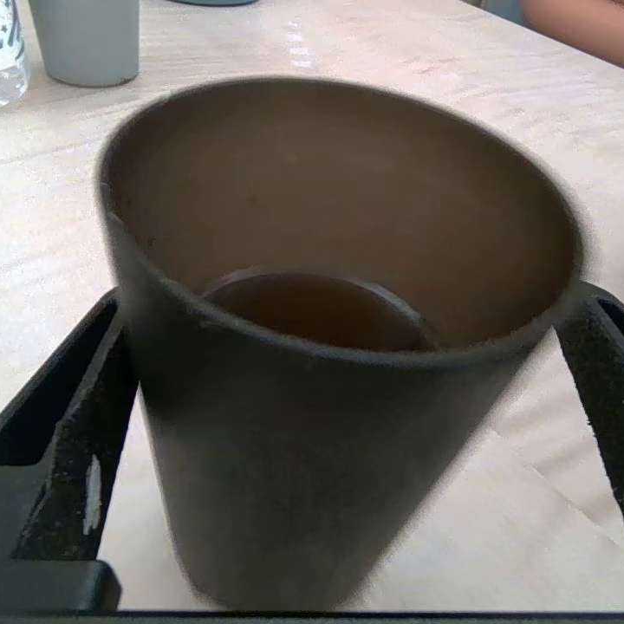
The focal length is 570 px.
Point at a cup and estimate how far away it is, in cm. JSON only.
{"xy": [315, 191], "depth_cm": 12.4}
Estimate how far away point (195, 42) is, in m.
0.474
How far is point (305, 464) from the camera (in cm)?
9.0
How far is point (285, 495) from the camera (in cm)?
9.7
